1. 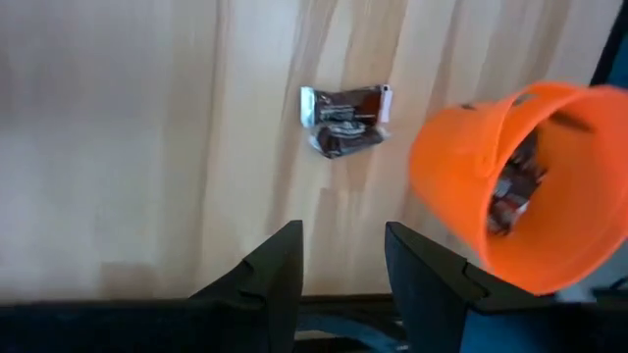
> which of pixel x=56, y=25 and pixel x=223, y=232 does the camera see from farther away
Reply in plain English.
For pixel x=56, y=25 versus pixel x=223, y=232, the deeper object is pixel x=223, y=232.
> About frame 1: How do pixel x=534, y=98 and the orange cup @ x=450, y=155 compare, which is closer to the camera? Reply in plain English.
Between pixel x=534, y=98 and the orange cup @ x=450, y=155, the one that comes first in depth is pixel x=534, y=98.
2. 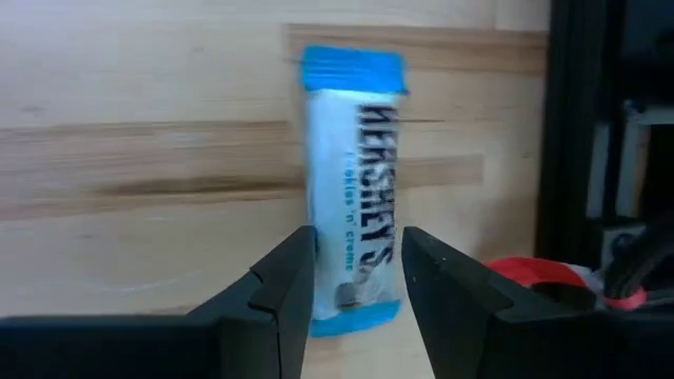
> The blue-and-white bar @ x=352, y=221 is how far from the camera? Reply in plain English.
The z-distance from the camera to the blue-and-white bar @ x=352, y=221 is 10.6cm.
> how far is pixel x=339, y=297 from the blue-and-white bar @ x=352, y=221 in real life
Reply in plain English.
The Euclidean distance from the blue-and-white bar @ x=352, y=221 to pixel x=339, y=297 measures 2.5cm.
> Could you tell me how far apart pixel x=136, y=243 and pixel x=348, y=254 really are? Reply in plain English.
Pixel x=136, y=243 and pixel x=348, y=254 sit about 6.7cm from each other.
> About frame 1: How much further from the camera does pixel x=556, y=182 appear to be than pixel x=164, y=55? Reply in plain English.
With pixel x=164, y=55 set to zero depth, pixel x=556, y=182 sits at 5.7cm.
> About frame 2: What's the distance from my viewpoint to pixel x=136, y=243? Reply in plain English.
Along the camera's viewing axis, pixel x=136, y=243 is 10.7cm out.
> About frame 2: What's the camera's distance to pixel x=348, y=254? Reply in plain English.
Looking through the camera, pixel x=348, y=254 is about 10.6cm away.
